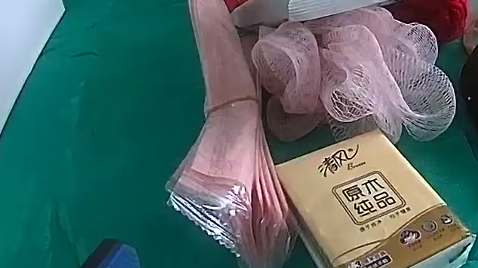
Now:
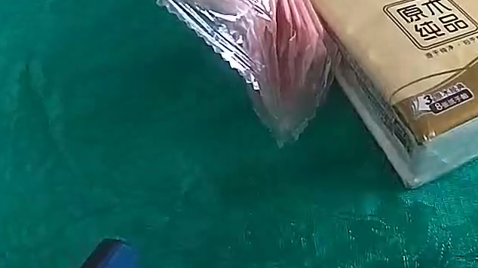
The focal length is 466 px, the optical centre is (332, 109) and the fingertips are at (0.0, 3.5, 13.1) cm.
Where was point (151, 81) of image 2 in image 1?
[160, 238]
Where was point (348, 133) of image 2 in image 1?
out of view
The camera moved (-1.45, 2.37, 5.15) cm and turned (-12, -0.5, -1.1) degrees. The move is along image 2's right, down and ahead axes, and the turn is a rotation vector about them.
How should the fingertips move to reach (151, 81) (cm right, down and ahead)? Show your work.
In image 1: (160, 238)
Lens distortion: too large to triangulate
Depth ≈ 16.1 cm
Right of the camera ≈ -6.6 cm
Down from the camera ≈ -1.0 cm
From the fingertips = (right, down, depth) − fingertips = (-6.6, -1.0, 16.1) − (0.0, 3.5, 13.1) = (-6.6, -4.5, 3.0) cm
Is that point where the fingertips would close? no
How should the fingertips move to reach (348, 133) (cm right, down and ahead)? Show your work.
In image 1: out of view, so can't triangulate
Depth ≈ 14.2 cm
Right of the camera = (x − centre x) × depth ÷ focal length = (348 − 332) × 14.2 ÷ 466 = 0.5 cm
Down from the camera = (y − centre y) × depth ÷ focal length = (133 − 109) × 14.2 ÷ 466 = 0.7 cm
From the fingertips = (right, down, depth) − fingertips = (0.5, 0.7, 14.2) − (0.0, 3.5, 13.1) = (0.5, -2.8, 1.1) cm
Is that point where the fingertips would close? no
